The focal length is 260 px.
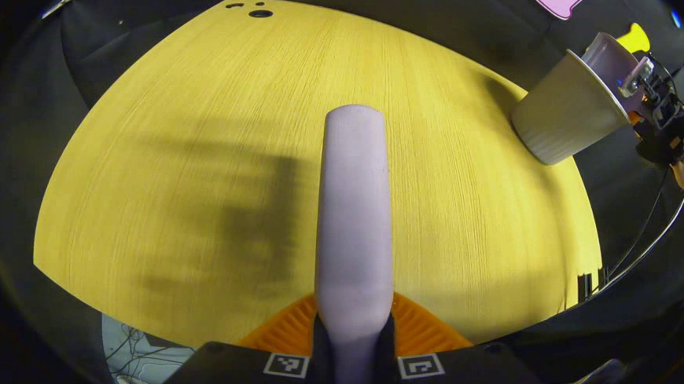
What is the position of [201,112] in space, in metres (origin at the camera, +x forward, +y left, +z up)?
(0.247, 0.164, 0.102)

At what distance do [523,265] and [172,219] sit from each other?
17.76 inches

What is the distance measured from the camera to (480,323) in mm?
236

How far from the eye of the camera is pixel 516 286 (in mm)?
276

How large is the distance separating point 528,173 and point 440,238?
0.978 ft

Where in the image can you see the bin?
[568,108]

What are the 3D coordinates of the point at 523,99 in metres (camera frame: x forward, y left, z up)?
(0.434, -0.419, 0.239)

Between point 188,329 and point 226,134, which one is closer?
point 188,329

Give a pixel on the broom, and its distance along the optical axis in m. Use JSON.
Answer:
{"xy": [353, 206], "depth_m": 0.119}

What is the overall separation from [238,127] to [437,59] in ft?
1.55

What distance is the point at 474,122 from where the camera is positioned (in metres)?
0.39

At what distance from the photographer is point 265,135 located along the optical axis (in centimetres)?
25.9

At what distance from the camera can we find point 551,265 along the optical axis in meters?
0.32

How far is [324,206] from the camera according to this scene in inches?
4.89

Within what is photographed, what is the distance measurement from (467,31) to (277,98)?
1.735 feet

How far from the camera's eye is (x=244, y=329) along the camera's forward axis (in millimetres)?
174

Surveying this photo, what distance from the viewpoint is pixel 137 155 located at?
0.20 m

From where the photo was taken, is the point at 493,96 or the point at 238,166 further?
the point at 493,96

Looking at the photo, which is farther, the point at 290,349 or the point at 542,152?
the point at 542,152
